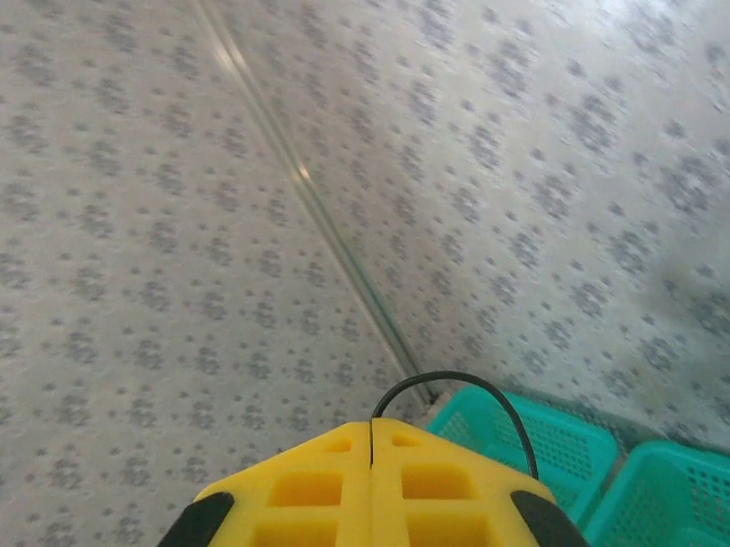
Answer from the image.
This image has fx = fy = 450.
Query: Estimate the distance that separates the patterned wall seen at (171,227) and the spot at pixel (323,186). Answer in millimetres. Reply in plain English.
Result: 248 millimeters
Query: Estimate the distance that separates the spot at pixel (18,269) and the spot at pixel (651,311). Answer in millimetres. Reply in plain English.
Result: 737 millimeters
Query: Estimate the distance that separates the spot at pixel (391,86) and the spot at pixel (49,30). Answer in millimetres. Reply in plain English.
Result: 448 millimeters
